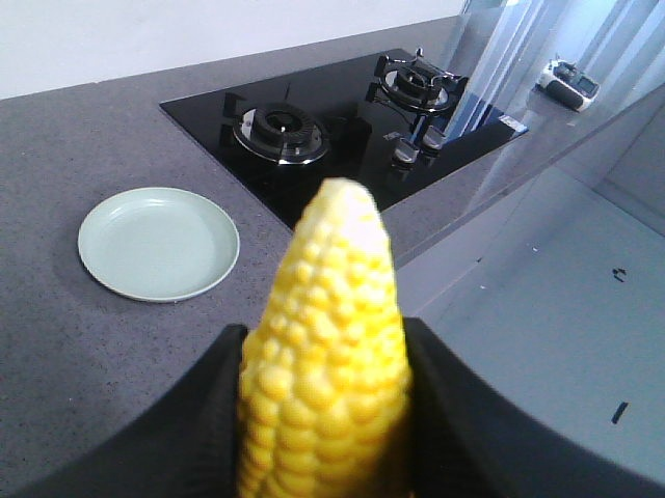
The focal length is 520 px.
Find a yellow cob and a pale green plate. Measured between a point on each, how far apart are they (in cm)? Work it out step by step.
Yellow cob: pixel (330, 260), depth ≈ 9.6 cm
Pale green plate: pixel (159, 244), depth ≈ 68.2 cm
Gap in the image plane ≈ 21.5 cm
Depth gap = 68.2 - 9.6 = 58.6 cm
Total distance = √(gap in the image plane² + depth gap²) = √(21.5² + 58.6²) = 62.4 cm
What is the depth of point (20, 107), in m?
0.817
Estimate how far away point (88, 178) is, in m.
0.745
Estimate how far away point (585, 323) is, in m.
2.018
